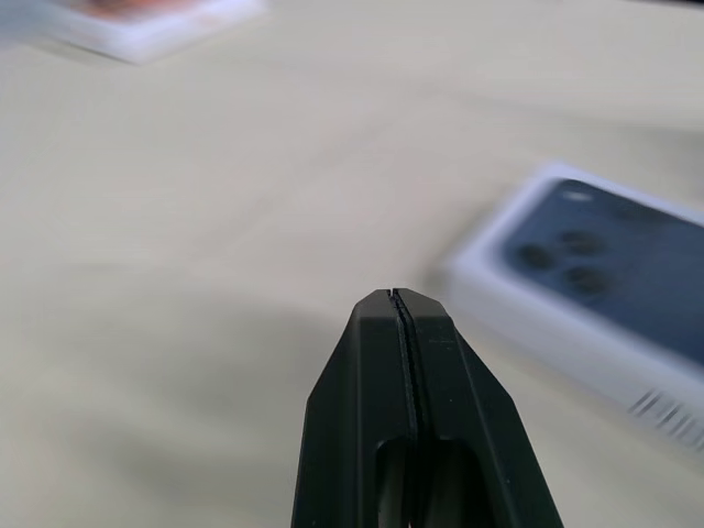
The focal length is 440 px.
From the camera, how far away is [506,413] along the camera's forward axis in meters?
0.06

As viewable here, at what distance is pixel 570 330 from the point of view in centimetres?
13.0

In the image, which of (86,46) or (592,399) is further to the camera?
(86,46)

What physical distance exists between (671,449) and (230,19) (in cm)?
42.1

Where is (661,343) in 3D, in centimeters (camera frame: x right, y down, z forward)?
(9.0, 2.3, 12.4)

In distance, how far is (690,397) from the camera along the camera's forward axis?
119mm

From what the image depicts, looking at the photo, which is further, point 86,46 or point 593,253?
point 86,46

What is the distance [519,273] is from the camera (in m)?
0.14

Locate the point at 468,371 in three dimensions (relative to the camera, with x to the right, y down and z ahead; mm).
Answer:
(18, 16, 66)

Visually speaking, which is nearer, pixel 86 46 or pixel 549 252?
pixel 549 252

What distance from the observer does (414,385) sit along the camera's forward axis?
0.06m

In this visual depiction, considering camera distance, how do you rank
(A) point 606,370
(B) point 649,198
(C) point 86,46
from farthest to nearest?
(C) point 86,46 → (B) point 649,198 → (A) point 606,370

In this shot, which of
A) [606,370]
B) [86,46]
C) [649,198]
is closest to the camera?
[606,370]

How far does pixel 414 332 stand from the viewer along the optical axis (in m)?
0.07

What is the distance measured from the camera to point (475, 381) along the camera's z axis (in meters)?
0.07

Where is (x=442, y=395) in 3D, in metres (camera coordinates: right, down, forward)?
(0.013, 0.019, 0.061)

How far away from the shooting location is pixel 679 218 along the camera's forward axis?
0.534 ft

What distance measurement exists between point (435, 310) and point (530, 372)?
8.2 cm

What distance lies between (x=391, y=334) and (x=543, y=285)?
0.09 m

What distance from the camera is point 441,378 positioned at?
0.210ft
